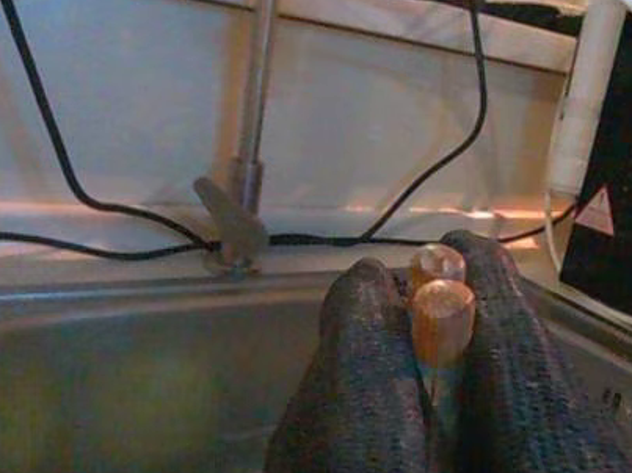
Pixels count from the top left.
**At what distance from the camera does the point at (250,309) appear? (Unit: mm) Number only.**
471

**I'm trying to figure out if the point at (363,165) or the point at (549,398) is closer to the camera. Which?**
point at (549,398)

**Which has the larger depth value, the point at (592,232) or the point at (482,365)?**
point at (592,232)

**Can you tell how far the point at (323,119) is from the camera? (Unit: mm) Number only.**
557

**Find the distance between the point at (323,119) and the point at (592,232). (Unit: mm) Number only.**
265

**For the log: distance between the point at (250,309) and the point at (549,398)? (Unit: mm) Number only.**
418

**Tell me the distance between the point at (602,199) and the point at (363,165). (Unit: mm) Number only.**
222

